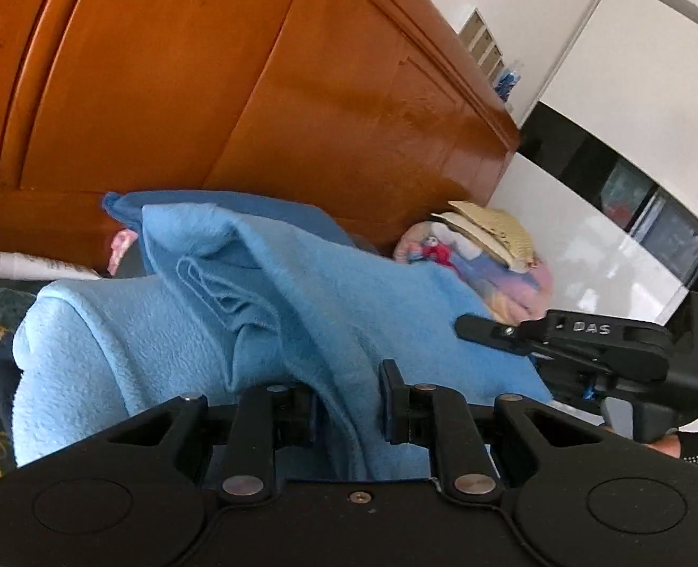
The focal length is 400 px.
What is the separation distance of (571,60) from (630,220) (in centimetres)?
84.0

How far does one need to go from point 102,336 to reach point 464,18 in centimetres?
118.0

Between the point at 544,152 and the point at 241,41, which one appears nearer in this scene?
the point at 241,41

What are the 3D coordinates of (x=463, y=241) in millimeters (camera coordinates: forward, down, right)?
(1022, -110, 303)

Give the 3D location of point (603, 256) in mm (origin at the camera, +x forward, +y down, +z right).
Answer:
(1534, -116, 1157)

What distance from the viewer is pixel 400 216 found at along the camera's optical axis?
1030 millimetres

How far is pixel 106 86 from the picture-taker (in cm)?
32.4

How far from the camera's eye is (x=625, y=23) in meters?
1.288

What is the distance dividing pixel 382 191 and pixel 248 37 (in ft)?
1.688

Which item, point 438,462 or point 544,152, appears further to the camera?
point 544,152

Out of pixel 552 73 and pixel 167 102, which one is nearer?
pixel 167 102

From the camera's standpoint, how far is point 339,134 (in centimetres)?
65.2

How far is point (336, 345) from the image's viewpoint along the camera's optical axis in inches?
5.03

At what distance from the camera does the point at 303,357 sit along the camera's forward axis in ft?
0.422

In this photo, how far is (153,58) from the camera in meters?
0.341

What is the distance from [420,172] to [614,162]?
47.09 inches

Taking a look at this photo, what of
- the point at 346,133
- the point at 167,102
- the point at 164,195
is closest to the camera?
the point at 167,102

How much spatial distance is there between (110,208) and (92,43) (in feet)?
0.665

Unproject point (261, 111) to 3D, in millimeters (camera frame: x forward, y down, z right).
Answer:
(499, -235, -122)

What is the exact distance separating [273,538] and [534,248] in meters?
1.896

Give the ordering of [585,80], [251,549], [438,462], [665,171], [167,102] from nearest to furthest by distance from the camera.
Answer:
[251,549]
[438,462]
[167,102]
[665,171]
[585,80]

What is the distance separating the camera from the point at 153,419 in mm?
81

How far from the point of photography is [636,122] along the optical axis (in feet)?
4.493
